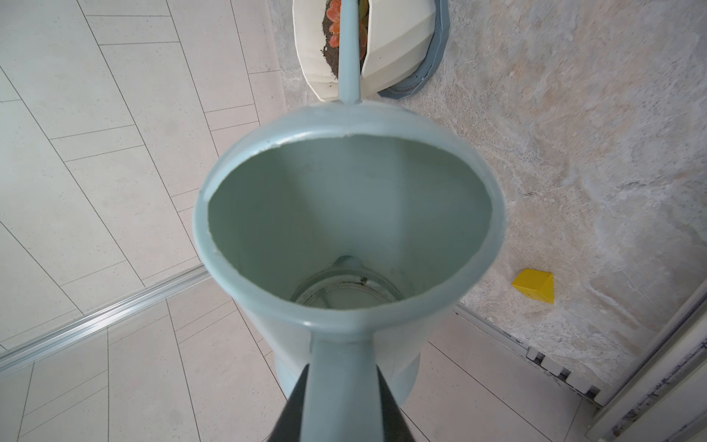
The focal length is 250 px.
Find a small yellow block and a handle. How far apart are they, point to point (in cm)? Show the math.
Small yellow block: pixel (534, 283), depth ~ 29.0 cm
Handle: pixel (342, 413), depth ~ 4.9 cm
Offset in the image plane ~ 22.6 cm
Depth offset = 29.0 - 4.9 = 24.1 cm
Distance = sqrt(offset in the image plane**2 + depth offset**2) = sqrt(22.6**2 + 24.1**2) = 33.0 cm
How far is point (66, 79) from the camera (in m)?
0.43
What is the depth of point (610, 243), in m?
0.24
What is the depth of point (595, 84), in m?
0.21
